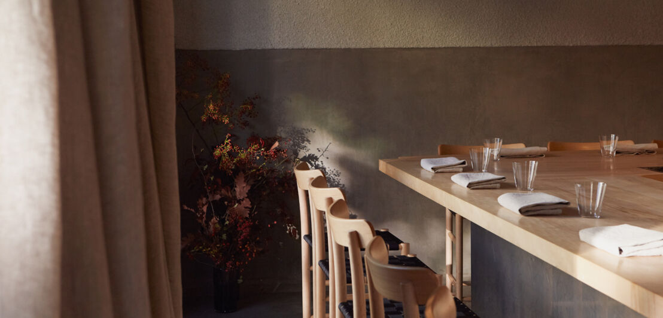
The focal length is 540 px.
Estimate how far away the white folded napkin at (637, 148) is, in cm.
302.0
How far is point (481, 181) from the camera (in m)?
2.033
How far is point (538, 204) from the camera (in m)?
1.541
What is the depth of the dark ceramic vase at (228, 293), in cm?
366.2
